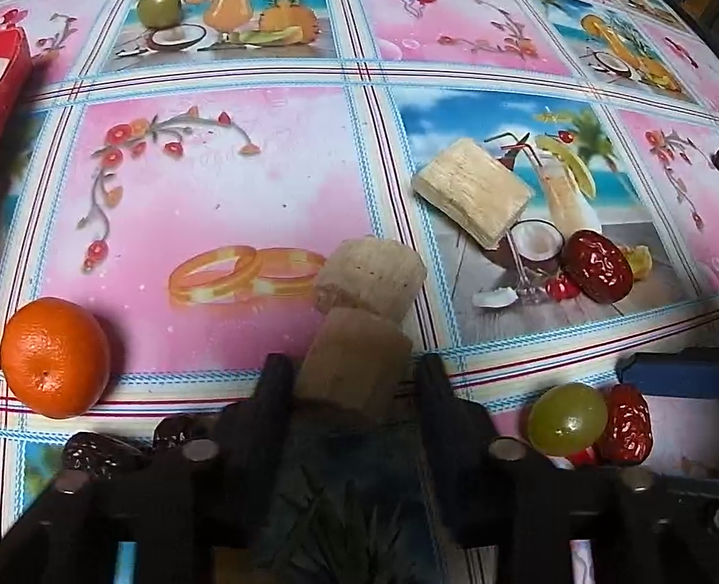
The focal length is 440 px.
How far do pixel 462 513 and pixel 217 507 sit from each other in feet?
0.143

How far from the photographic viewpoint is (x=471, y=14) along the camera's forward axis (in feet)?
0.793

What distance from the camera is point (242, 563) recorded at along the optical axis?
0.340 feet

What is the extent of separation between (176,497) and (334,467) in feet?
0.207

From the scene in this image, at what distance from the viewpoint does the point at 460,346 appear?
0.144 meters

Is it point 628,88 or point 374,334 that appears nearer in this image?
point 374,334

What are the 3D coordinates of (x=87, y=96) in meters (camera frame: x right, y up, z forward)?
(-0.132, 0.091, 0.168)

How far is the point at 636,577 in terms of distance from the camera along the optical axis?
4.9 centimetres

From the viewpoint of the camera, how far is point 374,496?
119 millimetres

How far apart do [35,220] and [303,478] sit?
13.9 cm

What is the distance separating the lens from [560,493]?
0.069m

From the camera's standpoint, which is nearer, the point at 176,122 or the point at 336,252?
the point at 336,252

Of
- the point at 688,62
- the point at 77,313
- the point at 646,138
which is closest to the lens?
the point at 77,313

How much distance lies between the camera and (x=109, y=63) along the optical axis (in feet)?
0.592

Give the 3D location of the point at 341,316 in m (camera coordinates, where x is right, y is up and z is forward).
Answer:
(-0.005, -0.006, 0.119)

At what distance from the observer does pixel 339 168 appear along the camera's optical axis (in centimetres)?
16.8

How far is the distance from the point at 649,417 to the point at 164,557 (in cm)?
15.0

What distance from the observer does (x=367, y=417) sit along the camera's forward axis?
10.9 cm

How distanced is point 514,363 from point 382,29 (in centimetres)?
19.1

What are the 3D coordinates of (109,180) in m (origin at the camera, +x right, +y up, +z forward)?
(-0.100, 0.042, 0.152)

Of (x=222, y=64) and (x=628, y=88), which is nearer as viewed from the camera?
(x=222, y=64)

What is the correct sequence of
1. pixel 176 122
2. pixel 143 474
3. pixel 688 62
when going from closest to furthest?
1. pixel 143 474
2. pixel 176 122
3. pixel 688 62

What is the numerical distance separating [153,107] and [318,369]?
142 mm
